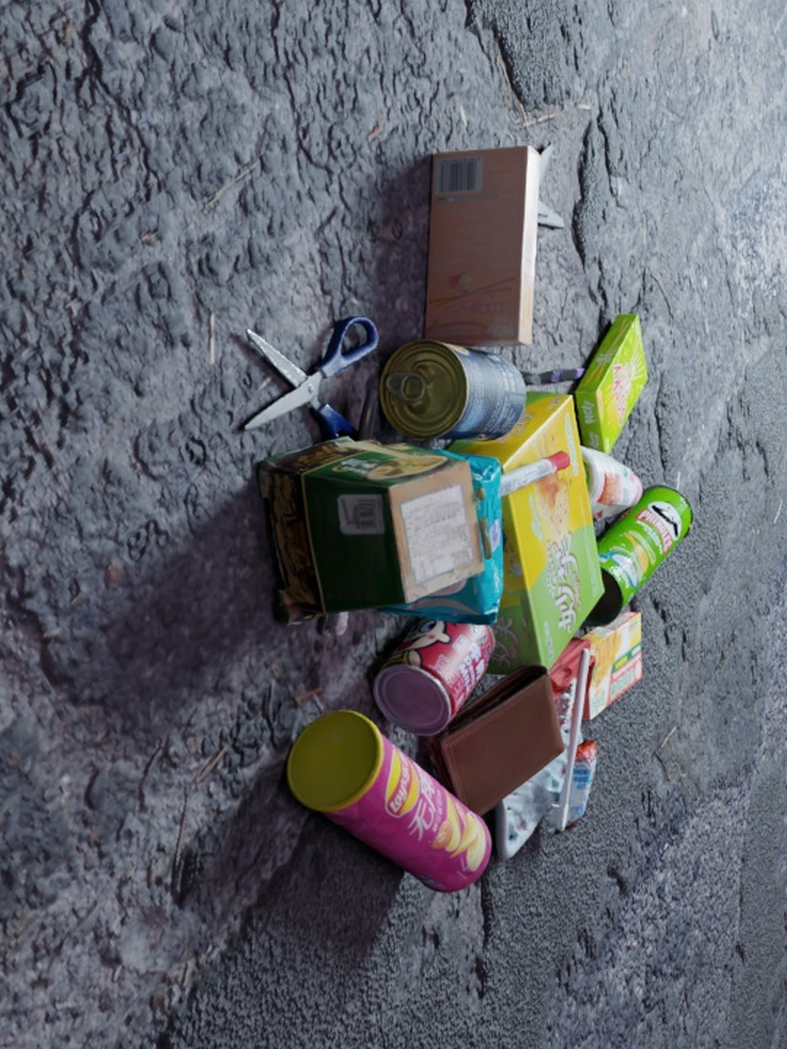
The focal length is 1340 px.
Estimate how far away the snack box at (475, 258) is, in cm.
107.2
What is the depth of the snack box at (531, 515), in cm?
117.9
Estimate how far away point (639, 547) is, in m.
1.389
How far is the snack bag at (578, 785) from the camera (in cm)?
130.7
